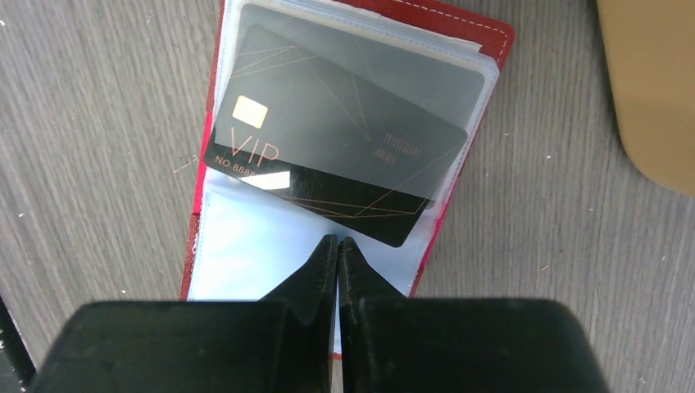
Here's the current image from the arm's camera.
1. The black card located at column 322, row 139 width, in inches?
2.1
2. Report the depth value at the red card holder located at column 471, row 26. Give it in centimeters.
12.4
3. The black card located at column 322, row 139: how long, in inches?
3.3
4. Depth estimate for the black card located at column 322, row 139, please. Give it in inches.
5.1
